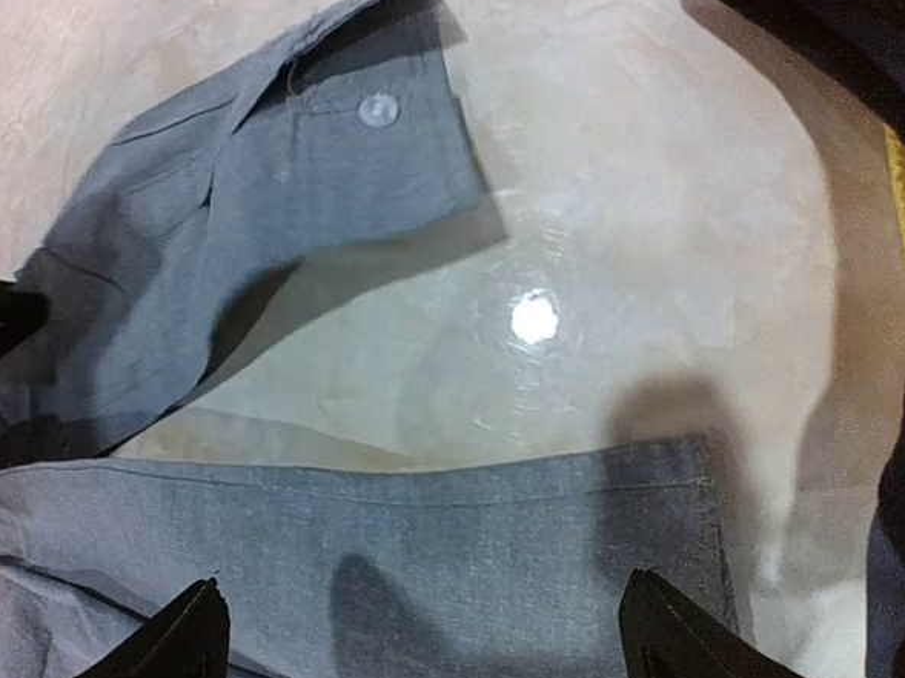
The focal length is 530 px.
Question: If we only count the gripper's forward direction, how far is the button from the fingertips (cm)?
Answer: 11 centimetres

Question: Report the horizontal and vertical correction that brings the gripper in line with the button. In cm, please.
Answer: 1 centimetre left and 9 centimetres up

